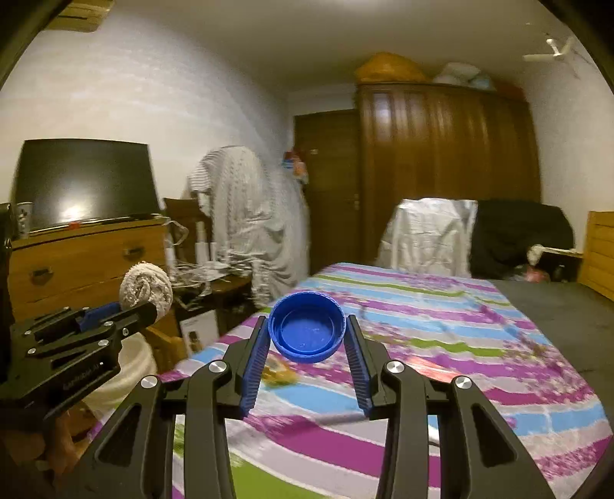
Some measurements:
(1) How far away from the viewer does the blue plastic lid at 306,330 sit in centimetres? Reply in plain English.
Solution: The camera is 12 cm from the blue plastic lid at 306,330.
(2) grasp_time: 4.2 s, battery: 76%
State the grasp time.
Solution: 4.2 s
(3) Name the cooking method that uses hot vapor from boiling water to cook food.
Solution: Steaming
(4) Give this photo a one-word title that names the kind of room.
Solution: Bedroom
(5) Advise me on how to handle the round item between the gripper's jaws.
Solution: Grip it gently by its rim so that it doesn't bend or slip out.
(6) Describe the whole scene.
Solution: Black gripper jaws are around a round blue plastic item, with a bed covered in a colorful striped and floral sheet behind it. A dark screen sits on a wooden chest of drawers to the left, and a tall wooden wardrobe with bags piled on top stands at the back. Pale cloth is draped over things around the room.
